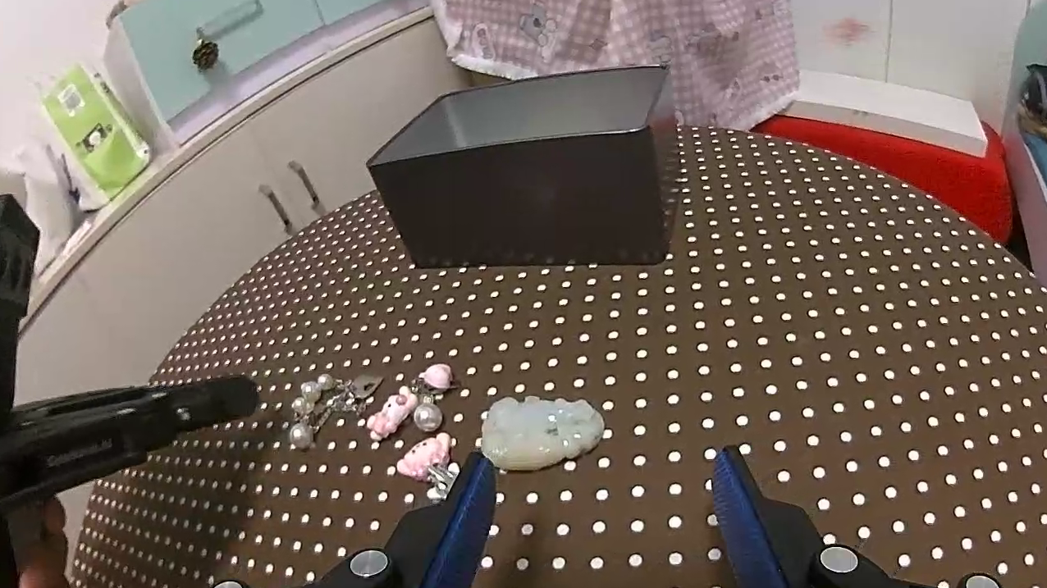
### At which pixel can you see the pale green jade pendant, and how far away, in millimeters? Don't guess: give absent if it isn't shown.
(541,434), 172 millimetres

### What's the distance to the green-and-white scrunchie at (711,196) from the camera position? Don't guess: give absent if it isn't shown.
absent

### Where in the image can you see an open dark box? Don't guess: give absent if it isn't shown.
(532,216)

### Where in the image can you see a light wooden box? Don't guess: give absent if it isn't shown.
absent

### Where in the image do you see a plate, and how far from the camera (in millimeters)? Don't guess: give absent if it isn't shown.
absent

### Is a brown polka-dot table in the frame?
Yes.

